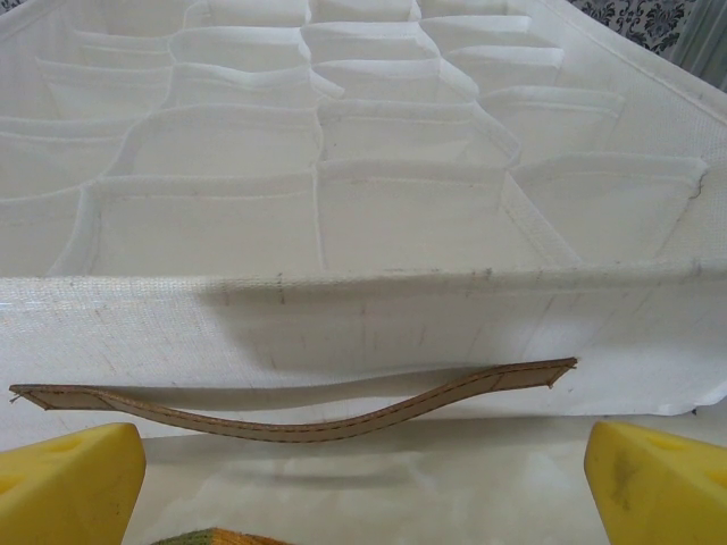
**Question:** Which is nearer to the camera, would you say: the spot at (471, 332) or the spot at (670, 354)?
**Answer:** spot at (471, 332)

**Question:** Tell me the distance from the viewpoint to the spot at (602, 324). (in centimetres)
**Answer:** 13.2

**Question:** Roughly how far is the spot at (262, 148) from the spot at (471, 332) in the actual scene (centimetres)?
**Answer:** 12.2

